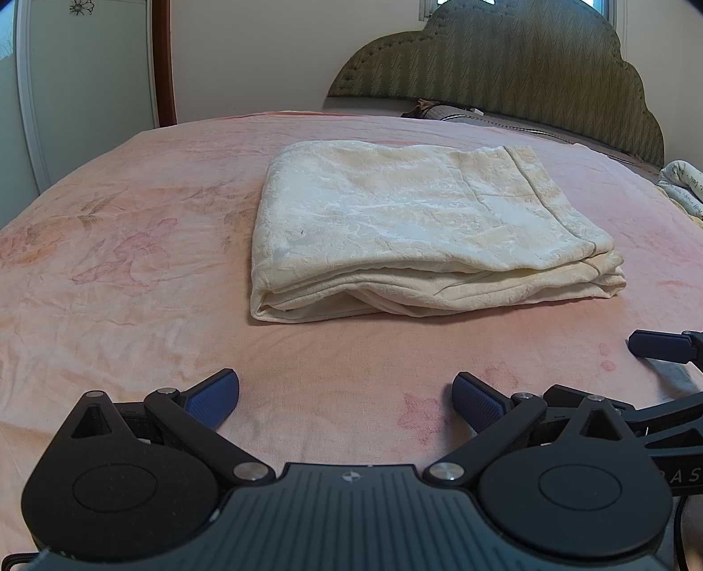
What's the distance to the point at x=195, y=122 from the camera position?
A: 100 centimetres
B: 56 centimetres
B
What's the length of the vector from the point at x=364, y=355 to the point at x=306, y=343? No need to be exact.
3 centimetres
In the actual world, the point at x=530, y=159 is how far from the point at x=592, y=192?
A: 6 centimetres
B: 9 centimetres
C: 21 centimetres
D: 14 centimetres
C
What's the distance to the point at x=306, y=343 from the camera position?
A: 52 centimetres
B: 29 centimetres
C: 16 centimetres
C
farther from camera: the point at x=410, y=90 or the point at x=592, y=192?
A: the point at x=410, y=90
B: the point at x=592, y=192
A
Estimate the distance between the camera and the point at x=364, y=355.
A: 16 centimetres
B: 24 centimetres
A
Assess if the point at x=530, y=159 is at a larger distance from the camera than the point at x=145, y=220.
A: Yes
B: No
A
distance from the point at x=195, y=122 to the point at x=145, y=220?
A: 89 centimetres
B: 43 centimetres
B
